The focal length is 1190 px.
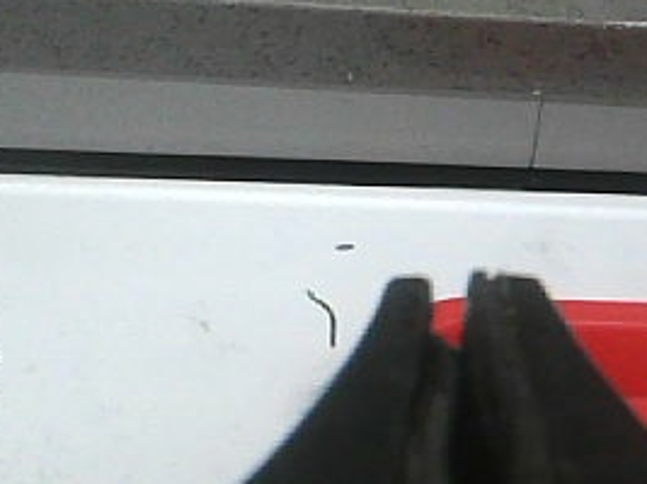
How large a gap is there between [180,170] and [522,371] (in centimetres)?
48.2

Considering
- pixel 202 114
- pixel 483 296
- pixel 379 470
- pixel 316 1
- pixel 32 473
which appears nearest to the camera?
pixel 379 470

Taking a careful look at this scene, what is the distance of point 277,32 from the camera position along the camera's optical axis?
51.2 centimetres

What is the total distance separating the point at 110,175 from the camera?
56.6 centimetres

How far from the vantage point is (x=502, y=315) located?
10.9 centimetres

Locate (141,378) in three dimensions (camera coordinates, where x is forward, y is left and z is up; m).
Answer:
(0.468, 0.067, -0.050)

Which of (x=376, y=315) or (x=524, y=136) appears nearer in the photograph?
(x=376, y=315)

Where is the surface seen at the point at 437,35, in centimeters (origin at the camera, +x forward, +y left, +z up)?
(50.8, -4.9, 8.9)

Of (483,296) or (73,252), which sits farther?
(73,252)

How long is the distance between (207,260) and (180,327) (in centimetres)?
4.1

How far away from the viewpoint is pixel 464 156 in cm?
56.0

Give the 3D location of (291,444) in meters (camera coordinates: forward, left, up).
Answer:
(0.090, 0.002, -0.014)

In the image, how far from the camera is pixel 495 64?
518 millimetres

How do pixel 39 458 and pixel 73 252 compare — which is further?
pixel 73 252

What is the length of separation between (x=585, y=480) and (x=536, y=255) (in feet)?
1.482

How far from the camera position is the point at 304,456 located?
0.088m

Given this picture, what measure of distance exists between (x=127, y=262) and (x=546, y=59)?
200 millimetres

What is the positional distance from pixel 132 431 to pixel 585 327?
16.8 centimetres

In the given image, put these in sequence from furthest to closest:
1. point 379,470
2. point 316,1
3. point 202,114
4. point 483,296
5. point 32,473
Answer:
1. point 202,114
2. point 316,1
3. point 32,473
4. point 483,296
5. point 379,470

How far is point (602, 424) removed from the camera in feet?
0.294

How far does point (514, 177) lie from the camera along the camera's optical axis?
22.40 inches

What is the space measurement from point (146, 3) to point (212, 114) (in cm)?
6.4

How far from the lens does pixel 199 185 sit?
56.0 centimetres
